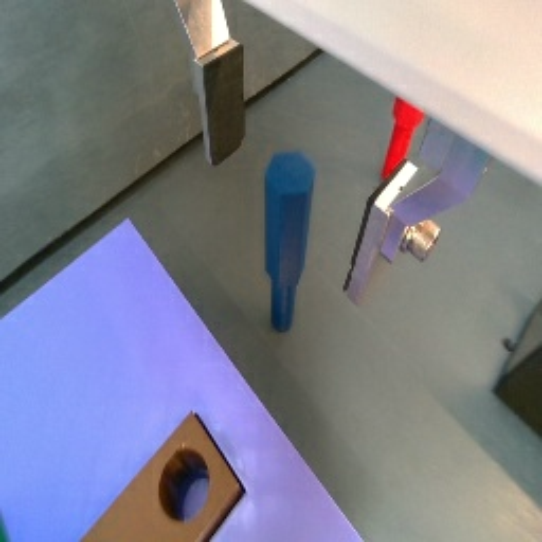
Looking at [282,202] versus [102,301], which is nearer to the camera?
[282,202]

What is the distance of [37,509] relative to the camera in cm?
13.0

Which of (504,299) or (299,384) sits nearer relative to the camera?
(299,384)

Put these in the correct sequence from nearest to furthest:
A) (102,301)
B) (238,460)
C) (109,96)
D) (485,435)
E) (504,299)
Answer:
(238,460) < (102,301) < (485,435) < (504,299) < (109,96)

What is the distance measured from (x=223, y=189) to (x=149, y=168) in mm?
66

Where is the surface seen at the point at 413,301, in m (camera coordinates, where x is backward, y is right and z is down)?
(-0.233, 0.105, 0.015)

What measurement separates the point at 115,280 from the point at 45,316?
0.036 metres

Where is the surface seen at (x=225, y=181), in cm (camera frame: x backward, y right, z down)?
(-29.0, -3.4, -6.1)

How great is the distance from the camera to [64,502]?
0.131m

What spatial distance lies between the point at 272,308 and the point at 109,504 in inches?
4.65

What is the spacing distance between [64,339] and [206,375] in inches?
2.89

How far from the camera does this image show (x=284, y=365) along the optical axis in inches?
8.41

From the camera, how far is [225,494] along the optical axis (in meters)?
0.123

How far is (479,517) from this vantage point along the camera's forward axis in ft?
0.572

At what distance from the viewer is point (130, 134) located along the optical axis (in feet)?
0.904

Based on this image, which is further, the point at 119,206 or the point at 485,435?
the point at 119,206

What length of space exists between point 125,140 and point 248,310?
0.498ft

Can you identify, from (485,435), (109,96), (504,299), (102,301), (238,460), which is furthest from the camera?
(109,96)

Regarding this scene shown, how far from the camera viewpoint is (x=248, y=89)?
1.082 feet

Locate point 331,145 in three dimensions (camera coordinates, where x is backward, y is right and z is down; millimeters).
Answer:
(-309, 62, -90)

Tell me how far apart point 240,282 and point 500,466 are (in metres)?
0.179

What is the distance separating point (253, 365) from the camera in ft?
0.702

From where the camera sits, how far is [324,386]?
0.679 feet
